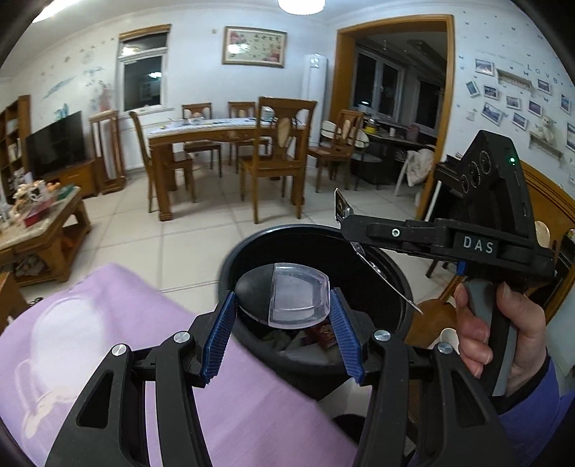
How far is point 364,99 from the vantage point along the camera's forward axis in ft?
11.301

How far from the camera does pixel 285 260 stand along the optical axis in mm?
394

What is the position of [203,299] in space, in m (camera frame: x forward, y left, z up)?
(1.153, 0.439, -0.322)

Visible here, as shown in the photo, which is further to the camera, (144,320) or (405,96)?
(405,96)

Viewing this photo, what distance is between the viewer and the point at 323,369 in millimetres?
176

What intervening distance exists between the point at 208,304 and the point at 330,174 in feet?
8.395

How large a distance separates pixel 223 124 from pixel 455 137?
2.157 m

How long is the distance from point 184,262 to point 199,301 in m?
0.371

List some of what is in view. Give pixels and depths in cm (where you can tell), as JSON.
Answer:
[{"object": "dark television", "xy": [58, 144]}, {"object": "purple cloth", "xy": [108, 341], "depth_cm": 17.1}, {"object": "low table", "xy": [47, 230]}, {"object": "black round bin", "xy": [403, 287]}, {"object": "wooden dining table", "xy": [216, 135], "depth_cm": 155.8}]

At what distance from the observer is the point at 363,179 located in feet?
10.144

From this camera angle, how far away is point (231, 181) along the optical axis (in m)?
2.641

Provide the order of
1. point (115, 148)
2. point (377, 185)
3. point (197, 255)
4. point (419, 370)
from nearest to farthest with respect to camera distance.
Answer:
point (419, 370)
point (197, 255)
point (115, 148)
point (377, 185)

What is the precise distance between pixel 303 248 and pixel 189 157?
6.600 ft

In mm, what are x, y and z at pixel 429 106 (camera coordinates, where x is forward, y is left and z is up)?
(3329, -3149, 2883)

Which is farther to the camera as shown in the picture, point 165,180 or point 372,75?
point 372,75

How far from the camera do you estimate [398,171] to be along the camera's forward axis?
311.8 centimetres

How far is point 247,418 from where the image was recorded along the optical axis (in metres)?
0.140

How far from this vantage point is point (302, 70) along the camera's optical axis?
110.83 inches
